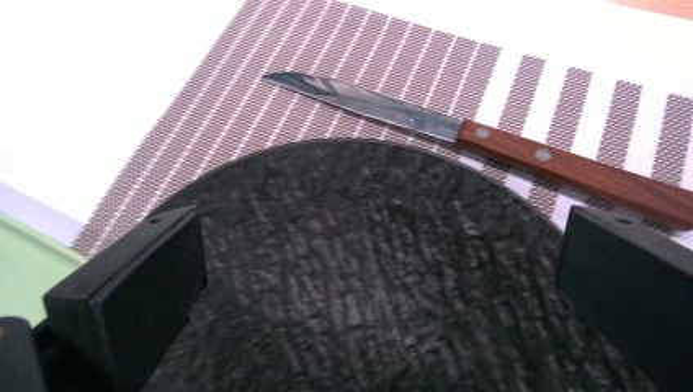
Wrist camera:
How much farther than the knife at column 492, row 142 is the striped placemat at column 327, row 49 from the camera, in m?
0.041 metres
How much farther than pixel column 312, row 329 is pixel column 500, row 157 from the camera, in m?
0.020 metres
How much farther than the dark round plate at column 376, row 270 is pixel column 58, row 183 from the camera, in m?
0.041 metres
